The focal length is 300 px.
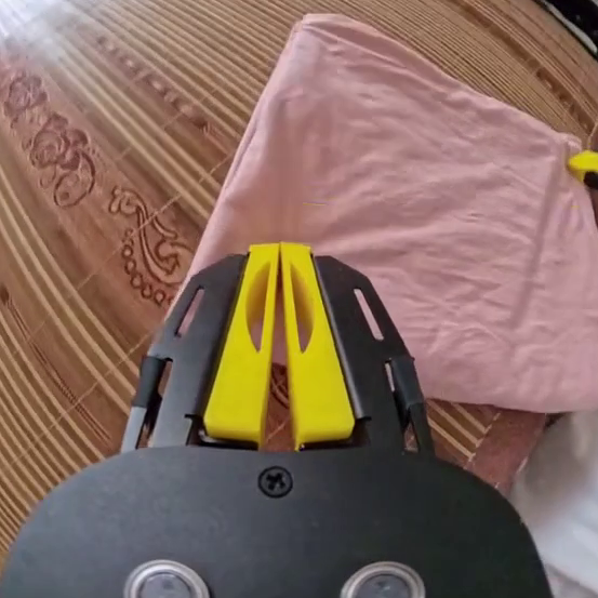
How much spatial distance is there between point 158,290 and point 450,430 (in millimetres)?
288

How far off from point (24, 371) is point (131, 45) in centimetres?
37.6

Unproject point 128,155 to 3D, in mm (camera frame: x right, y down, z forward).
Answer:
(-161, -131, 236)

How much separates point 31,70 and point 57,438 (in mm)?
430

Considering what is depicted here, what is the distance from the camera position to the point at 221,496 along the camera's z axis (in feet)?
0.16

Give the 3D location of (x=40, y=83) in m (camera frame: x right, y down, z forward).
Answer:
(-0.312, -0.246, 0.220)

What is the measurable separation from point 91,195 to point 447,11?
618 mm

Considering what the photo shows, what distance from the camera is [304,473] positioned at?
5.4 centimetres

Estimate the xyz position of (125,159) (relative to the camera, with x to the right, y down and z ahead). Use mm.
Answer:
(-162, -126, 235)

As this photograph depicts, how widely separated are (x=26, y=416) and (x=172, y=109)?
1.075 feet

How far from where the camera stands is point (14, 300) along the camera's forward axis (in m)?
0.20

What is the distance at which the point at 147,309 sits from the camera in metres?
0.23

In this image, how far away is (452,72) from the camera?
0.31m

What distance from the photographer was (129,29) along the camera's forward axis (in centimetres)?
24.7

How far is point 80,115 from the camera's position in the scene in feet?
0.75

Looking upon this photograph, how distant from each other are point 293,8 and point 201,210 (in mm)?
325

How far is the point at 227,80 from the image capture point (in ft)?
0.86

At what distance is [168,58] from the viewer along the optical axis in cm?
25.2
